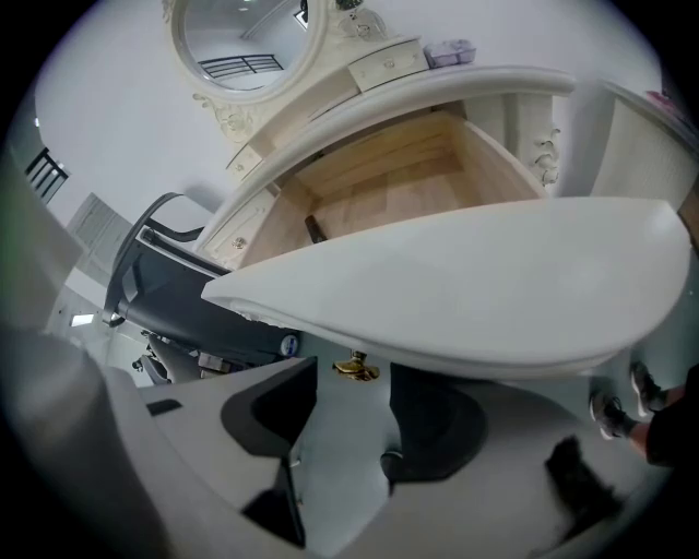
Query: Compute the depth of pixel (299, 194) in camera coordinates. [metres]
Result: approximately 0.30 m
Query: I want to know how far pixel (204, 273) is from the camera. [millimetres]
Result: approximately 622 mm
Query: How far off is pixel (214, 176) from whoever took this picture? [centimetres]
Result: approximately 61 cm
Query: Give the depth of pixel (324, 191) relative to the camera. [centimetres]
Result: approximately 31 cm
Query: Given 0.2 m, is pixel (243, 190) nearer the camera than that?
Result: no
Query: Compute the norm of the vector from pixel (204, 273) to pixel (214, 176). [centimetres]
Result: approximately 50 cm
